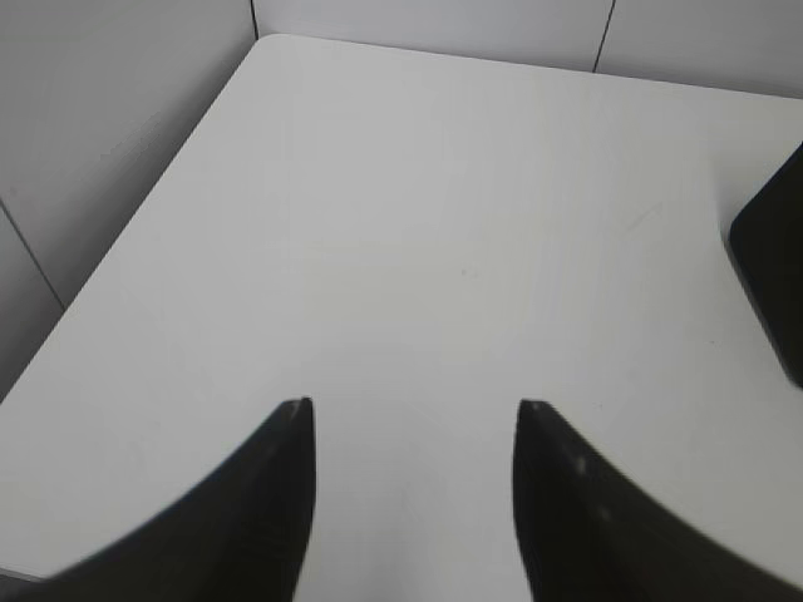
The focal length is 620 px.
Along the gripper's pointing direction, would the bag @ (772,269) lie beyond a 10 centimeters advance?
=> yes
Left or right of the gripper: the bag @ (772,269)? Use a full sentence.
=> For alignment with the bag @ (772,269), the direction of travel is right.
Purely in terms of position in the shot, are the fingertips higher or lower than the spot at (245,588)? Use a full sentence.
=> The fingertips are higher in the shot.
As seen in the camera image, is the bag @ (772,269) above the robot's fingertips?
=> Yes.
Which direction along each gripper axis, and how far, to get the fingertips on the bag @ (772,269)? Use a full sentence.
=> You'd move 24.6 centimeters to the right, 7.1 centimeters down and 29.6 centimeters forward.
